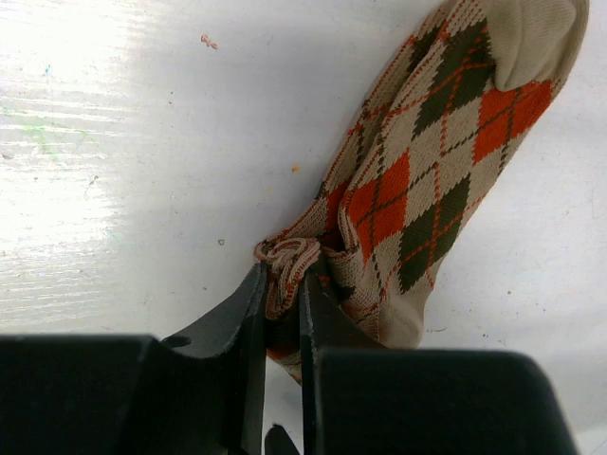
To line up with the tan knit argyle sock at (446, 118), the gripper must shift right.
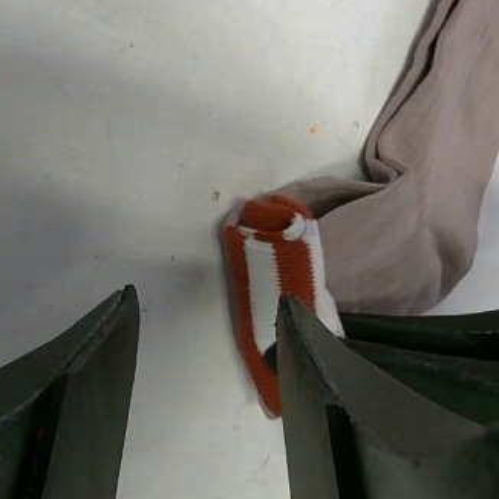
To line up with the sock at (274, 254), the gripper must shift right.
